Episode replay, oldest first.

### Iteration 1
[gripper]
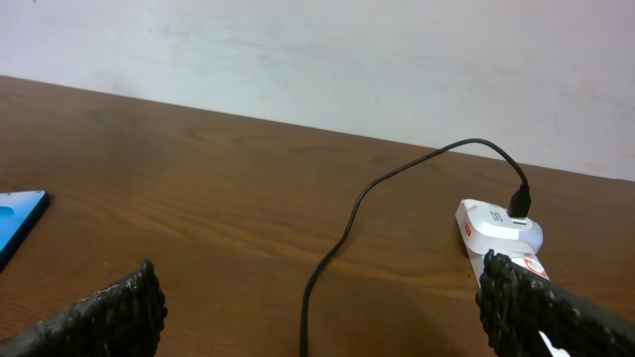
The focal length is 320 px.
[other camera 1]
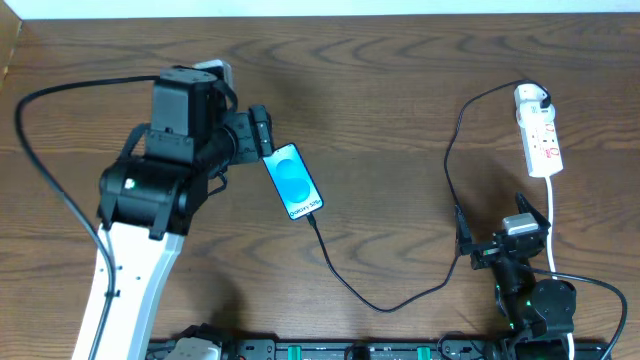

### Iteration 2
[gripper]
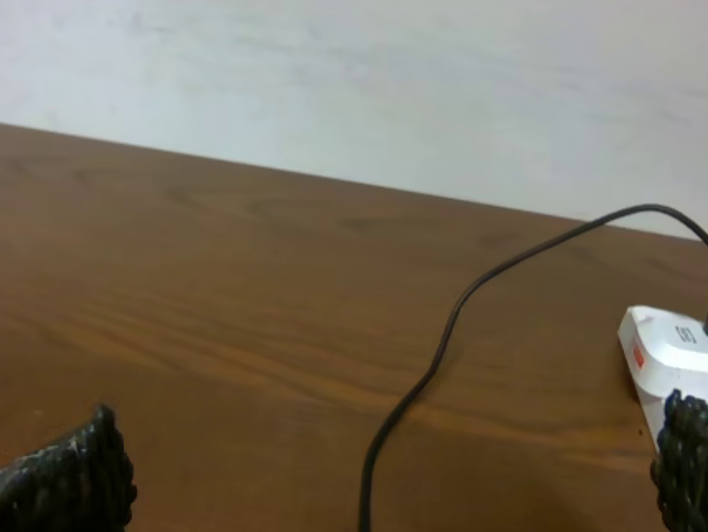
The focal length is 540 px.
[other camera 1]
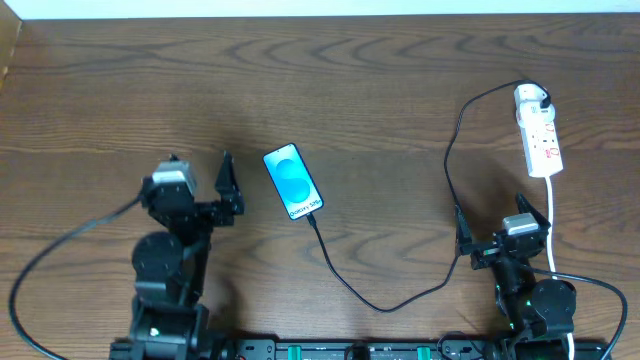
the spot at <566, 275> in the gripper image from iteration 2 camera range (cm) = 47.0
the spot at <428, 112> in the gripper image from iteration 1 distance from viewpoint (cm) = 58.0
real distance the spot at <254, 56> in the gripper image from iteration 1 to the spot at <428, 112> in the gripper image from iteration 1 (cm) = 33.1
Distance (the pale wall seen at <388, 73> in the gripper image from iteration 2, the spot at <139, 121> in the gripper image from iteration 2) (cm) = 31.6
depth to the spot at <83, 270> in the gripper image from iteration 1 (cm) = 29.6
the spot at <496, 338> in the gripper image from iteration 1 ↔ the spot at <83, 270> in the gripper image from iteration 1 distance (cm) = 34.1
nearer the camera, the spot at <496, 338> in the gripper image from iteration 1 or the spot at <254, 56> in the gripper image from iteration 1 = spot at <496, 338> in the gripper image from iteration 1
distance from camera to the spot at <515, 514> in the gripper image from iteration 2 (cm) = 26.8
